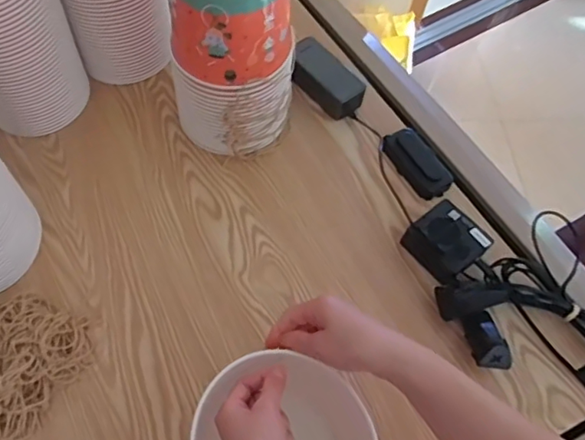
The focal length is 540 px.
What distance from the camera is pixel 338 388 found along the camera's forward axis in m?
0.625

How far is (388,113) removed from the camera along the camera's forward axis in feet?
2.754

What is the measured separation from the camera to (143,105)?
811mm

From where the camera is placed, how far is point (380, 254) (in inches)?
29.02

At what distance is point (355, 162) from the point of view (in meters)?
0.795

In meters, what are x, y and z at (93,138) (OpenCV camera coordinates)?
(-0.306, -0.124, 0.778)

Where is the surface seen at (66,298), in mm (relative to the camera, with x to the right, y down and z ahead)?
(-292, 102, 667)

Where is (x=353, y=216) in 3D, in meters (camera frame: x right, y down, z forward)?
(0.078, -0.008, 0.758)

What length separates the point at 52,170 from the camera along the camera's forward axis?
74.4cm

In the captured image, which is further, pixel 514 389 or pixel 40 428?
pixel 514 389

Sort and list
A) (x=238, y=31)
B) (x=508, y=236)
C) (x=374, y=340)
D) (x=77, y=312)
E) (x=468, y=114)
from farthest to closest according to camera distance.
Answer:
(x=468, y=114) > (x=508, y=236) > (x=77, y=312) > (x=238, y=31) > (x=374, y=340)

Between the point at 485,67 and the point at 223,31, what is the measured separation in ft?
5.311

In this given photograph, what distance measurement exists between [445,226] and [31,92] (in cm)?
57.3

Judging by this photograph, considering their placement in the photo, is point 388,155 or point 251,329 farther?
point 388,155

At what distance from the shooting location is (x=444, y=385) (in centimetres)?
46.1

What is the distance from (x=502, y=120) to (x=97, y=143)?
153.4 cm

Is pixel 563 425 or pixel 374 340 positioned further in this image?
pixel 563 425

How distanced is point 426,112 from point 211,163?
13.18 inches

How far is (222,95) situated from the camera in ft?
2.159

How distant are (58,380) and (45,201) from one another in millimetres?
254

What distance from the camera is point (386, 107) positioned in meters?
0.842

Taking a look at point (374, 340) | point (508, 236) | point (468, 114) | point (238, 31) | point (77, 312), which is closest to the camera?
point (374, 340)

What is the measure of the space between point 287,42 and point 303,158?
0.634 ft
